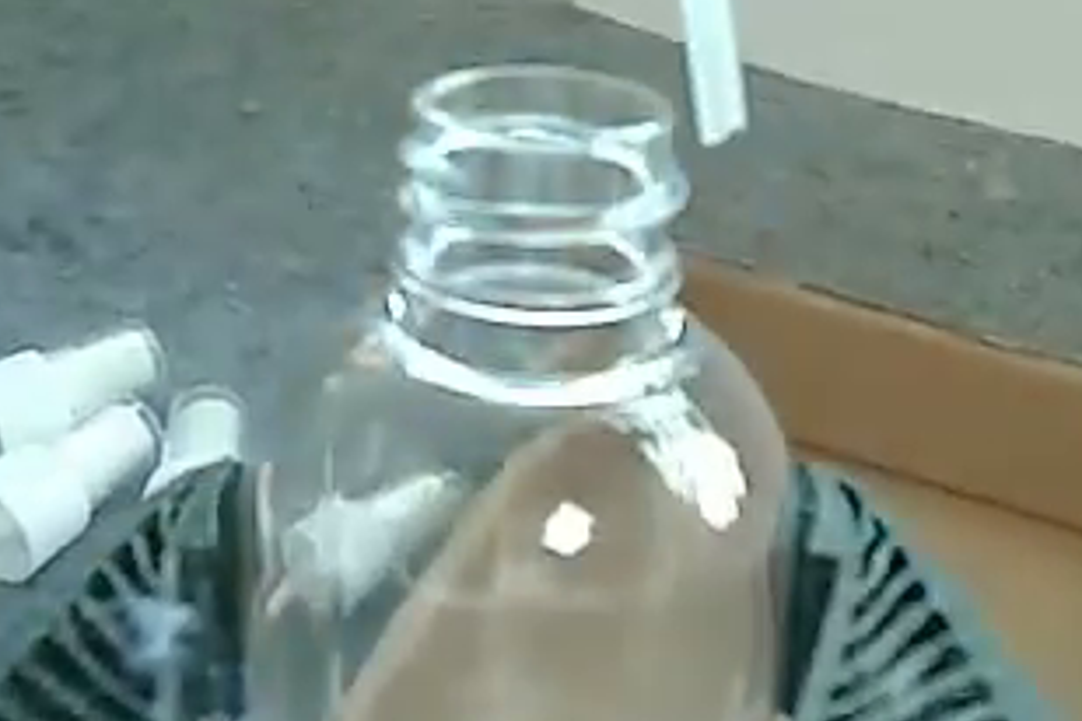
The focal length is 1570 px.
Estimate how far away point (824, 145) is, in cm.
47.5
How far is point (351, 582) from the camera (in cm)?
10.7
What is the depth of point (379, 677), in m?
0.107
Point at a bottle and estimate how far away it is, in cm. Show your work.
Pixel: (516, 603)
Edges: (253, 558), (786, 558)
Size in the image = 786 - 253 = 533 px
True size ≈ 3.8 cm
Distance = focal length * true size / size in the image = 1570 * 3.8 / 533 = 11.2 cm
